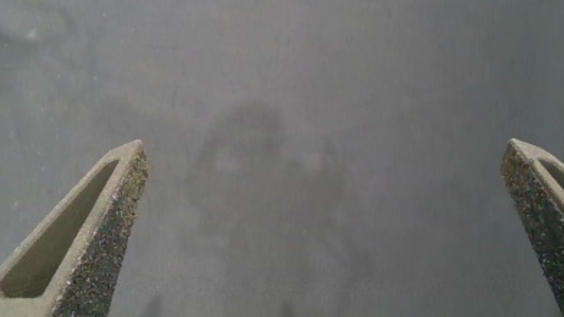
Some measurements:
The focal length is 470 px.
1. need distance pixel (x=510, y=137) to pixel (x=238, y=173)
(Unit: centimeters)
about 28.2 cm
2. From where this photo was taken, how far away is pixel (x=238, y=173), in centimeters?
about 39.8 cm
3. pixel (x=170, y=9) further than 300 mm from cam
yes
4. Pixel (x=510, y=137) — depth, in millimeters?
about 475 mm
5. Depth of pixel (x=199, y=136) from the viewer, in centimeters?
about 40.1 cm
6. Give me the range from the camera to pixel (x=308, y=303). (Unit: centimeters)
about 37.5 cm
